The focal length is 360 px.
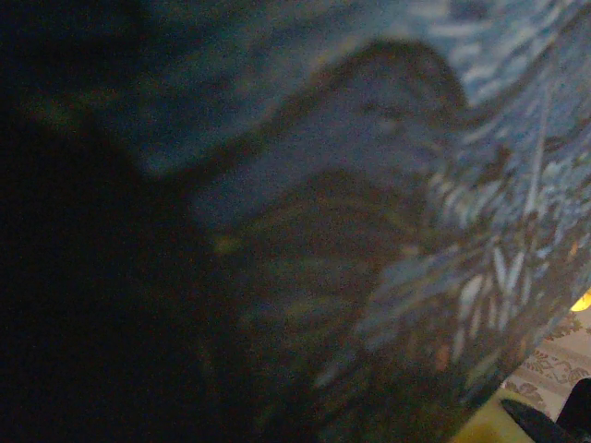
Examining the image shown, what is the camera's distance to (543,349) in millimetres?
542

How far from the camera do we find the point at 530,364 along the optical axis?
547 mm

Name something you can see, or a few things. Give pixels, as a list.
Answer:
- blue tin (398, 185)
